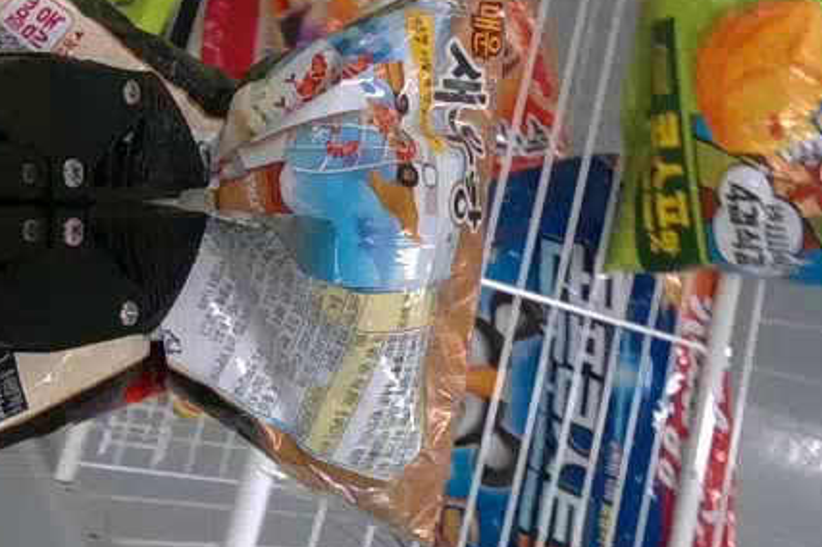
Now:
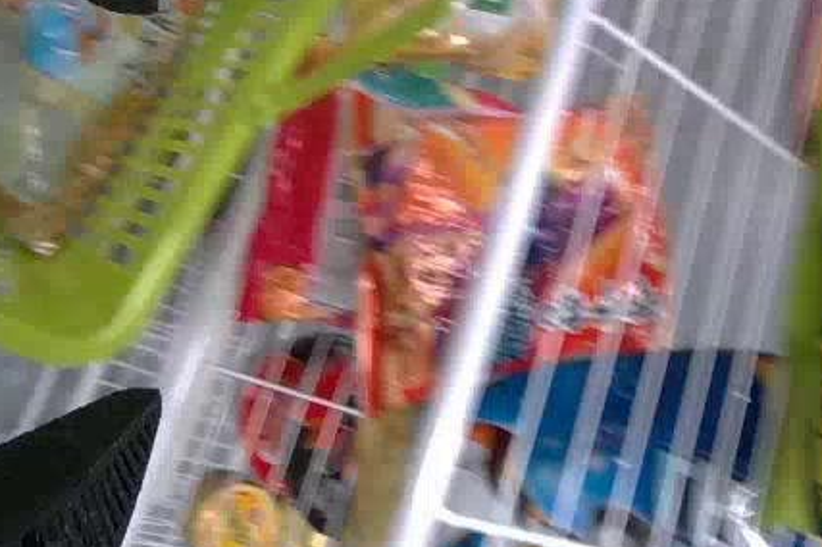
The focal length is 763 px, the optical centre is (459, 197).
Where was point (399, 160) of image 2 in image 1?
[312, 21]
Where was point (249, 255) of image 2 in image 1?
hidden
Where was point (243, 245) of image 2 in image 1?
hidden
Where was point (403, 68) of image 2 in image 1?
out of view
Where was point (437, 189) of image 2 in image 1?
hidden
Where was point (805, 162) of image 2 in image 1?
out of view
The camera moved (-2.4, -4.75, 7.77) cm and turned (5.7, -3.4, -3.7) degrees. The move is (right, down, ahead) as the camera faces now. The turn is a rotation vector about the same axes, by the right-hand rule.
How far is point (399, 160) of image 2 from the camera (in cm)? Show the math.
Same point in image 1: (312, 21)
Lens distortion: small
With the camera's turn undone = (312, 21) rotated by (-5.7, 3.4, 3.7) degrees = (370, 93)
Disparity in y = 93 - 160 = -67 px
Pixels from centre = 93 - 197 = -104 px
Depth = (focal length * move down - pixels from centre * move ahead) / disparity = (763 * (-4.75) - (-104) * 7.77) / (-67) = (-3624.25 - (-808.08)) / (-67) = -2816.17 / (-67) = 42.0 cm
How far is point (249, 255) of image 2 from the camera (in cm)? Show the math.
Same point in image 1: hidden, so can't triangulate
Estimated depth: about 45.1 cm
